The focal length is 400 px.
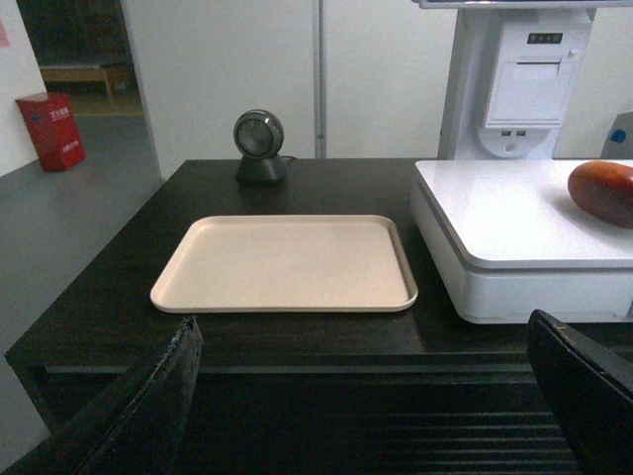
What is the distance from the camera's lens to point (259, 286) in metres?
0.470

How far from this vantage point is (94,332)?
0.409 metres

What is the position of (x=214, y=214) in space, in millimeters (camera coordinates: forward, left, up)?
(646, 184, 52)

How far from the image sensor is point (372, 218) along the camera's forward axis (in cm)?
59.9

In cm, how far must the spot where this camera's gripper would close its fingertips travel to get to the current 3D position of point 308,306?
33.2

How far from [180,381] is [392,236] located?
1.616 ft

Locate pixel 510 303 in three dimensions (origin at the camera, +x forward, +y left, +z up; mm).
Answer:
(376, -174, -54)

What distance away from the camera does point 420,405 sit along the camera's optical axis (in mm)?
400

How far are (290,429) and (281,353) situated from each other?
92mm

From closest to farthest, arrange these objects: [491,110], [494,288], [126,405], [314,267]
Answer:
[126,405]
[494,288]
[314,267]
[491,110]

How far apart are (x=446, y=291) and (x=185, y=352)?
40.6 cm

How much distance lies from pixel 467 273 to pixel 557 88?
1.283ft

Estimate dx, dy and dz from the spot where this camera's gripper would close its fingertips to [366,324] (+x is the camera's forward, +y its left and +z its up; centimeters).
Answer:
(31.6, -3.3, -5.9)

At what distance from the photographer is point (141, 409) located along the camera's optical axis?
2.89 inches

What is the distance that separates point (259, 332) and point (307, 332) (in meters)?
0.049

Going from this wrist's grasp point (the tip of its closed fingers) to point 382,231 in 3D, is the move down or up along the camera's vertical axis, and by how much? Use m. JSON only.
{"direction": "up", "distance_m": 0.045}

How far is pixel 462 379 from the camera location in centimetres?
39.0

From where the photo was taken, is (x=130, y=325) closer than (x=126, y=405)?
No

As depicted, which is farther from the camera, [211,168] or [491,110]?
[211,168]

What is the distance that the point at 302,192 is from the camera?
28.32 inches

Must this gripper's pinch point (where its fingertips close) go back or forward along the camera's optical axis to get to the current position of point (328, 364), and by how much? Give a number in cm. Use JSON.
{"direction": "forward", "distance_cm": 28.1}

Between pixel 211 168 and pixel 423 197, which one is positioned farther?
pixel 211 168

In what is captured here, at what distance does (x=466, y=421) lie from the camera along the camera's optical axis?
1.356 ft

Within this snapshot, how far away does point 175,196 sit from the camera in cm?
70.7

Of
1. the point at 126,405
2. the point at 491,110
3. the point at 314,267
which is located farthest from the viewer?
the point at 491,110

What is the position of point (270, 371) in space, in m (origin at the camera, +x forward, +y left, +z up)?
(0.380, 0.054, -0.121)

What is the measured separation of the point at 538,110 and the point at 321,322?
0.468m
